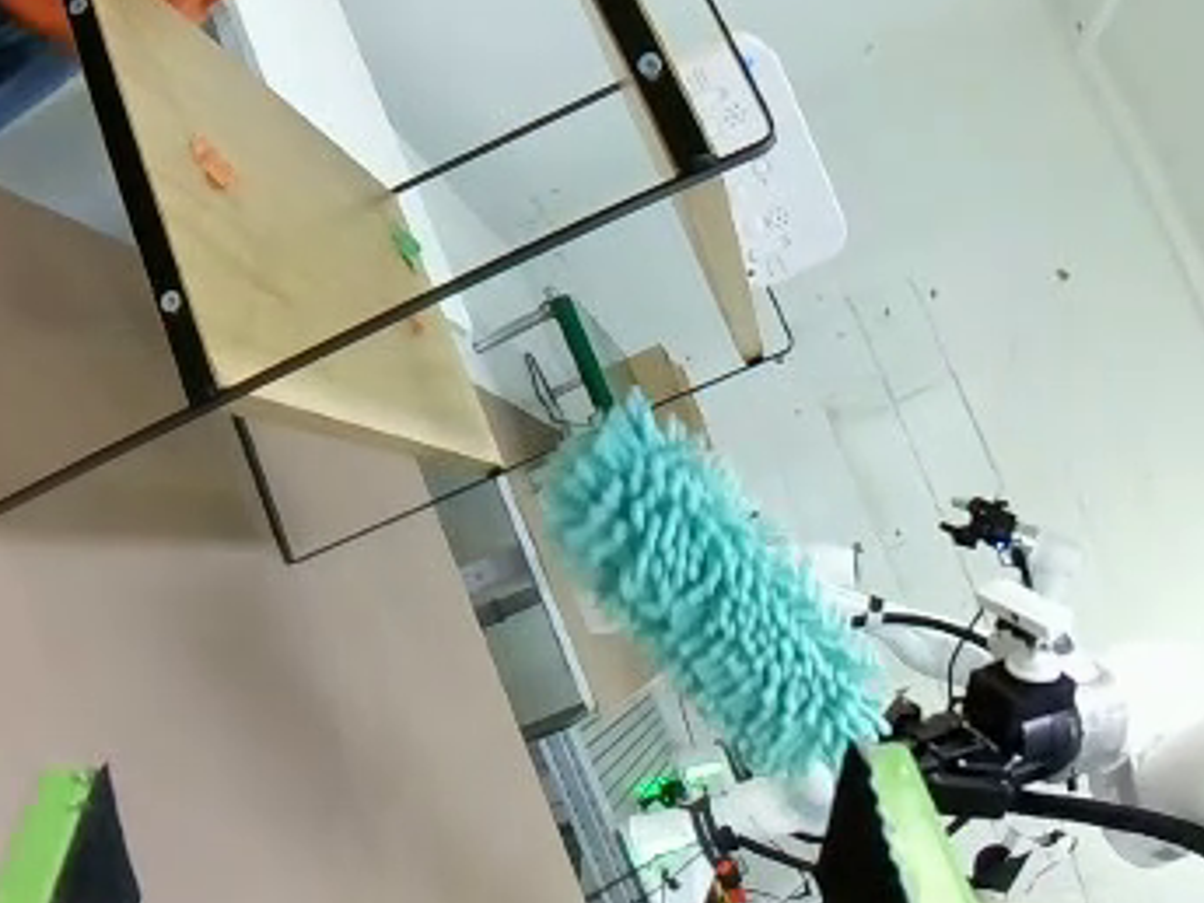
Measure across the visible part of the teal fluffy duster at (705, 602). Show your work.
Real span ≈ 9.0 cm
Opposite edges: (650, 648), (774, 546)
Apparent span = √((774 − 650)² + (648 − 546)²) = 161 px
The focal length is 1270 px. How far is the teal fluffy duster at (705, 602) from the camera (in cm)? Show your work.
Depth = focal length × real span / apparent span = 1270 × 9.0 / 161 = 71.0 cm
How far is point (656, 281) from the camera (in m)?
3.748
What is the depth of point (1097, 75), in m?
3.474
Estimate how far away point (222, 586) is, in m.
0.724
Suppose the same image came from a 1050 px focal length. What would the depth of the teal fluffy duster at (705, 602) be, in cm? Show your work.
Depth = focal length × real span / apparent span = 1050 × 9.0 / 161 = 58.7 cm
